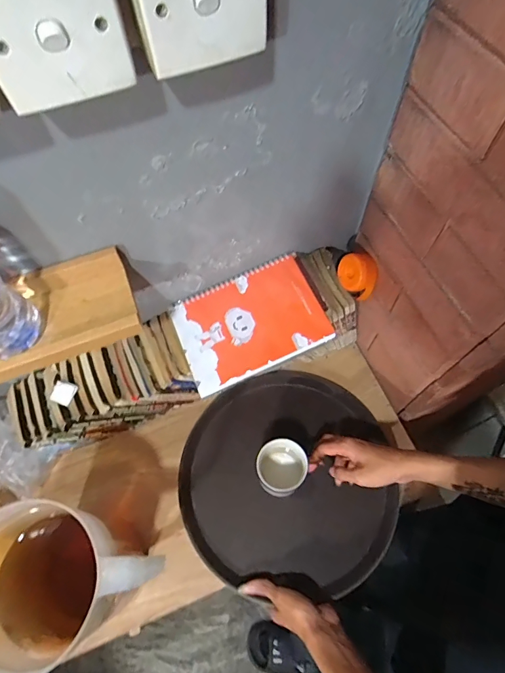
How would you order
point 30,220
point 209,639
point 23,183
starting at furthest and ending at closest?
point 209,639
point 30,220
point 23,183

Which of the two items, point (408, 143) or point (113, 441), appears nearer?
point (408, 143)

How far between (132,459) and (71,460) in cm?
10.8

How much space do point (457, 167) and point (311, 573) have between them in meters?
0.561

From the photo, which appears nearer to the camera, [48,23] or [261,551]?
[48,23]

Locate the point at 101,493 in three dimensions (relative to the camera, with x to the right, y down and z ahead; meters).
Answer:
(-0.235, 0.245, 0.635)

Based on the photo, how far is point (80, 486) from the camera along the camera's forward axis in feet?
2.165

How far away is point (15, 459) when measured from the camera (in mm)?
571

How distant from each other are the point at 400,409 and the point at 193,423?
0.349m

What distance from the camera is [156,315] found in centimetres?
62.8

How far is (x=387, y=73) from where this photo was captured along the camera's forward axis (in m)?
0.394

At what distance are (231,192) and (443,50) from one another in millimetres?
238

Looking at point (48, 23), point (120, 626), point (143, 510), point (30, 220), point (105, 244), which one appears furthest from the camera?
point (143, 510)

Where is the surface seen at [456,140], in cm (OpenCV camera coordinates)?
(18.3, -17.6, 35.7)

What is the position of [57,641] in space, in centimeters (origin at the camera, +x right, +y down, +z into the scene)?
(-22.2, 34.7, 46.9)

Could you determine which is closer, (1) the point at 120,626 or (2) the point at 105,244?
(2) the point at 105,244

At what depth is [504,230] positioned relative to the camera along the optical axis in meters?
0.347

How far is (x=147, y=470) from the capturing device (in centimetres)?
65.8

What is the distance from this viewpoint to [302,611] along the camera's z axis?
0.519 meters

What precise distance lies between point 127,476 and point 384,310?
0.480m

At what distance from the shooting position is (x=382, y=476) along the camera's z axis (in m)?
0.533

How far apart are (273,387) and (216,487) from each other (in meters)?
0.184

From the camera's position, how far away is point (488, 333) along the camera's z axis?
417 millimetres
